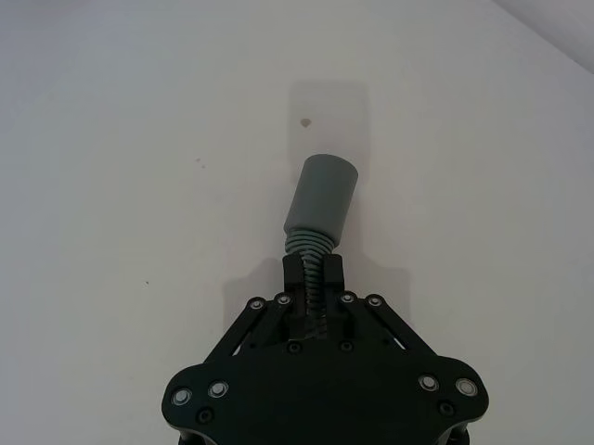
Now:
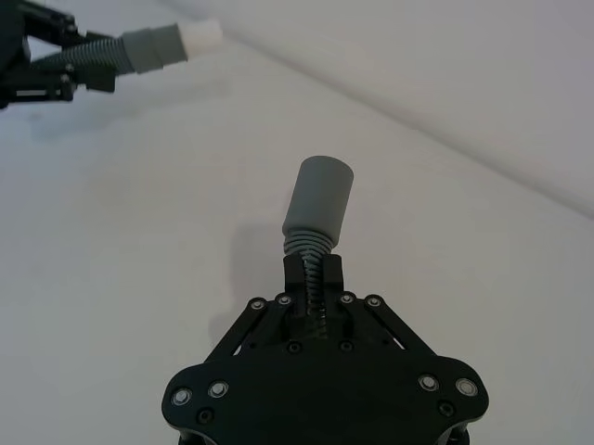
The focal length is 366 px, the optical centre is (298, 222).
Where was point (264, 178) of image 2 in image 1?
[258, 37]
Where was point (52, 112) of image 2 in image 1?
out of view
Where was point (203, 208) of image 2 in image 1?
[177, 71]
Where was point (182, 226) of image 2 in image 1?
[149, 93]
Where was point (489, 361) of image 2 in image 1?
[483, 297]
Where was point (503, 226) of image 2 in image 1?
[563, 131]
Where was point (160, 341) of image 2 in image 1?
[112, 224]
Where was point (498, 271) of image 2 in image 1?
[534, 190]
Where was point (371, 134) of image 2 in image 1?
out of view
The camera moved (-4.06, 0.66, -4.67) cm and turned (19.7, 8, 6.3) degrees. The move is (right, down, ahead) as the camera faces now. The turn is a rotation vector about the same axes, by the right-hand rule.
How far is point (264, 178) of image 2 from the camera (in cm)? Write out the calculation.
Match in image 1: (258, 37)
Lens distortion: small
Corrected for the turn = (258, 37) rotated by (-19.7, -8, -6.3) degrees = (199, 181)
Parallax in x = 199 − 264 = -65 px
Pixels from centre = 199 − 298 = -99 px
Depth = (focal length × move right − pixels from centre × move ahead) ÷ parallax = (366 × (-4.06) − (-99) × (-4.67)) ÷ (-65) = (-1485.96 − 462.33) ÷ (-65) = -1948.29 ÷ (-65) = 30.0 cm
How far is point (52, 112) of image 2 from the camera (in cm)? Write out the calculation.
Match in image 1: out of view, so can't triangulate
Depth ≈ 31.0 cm
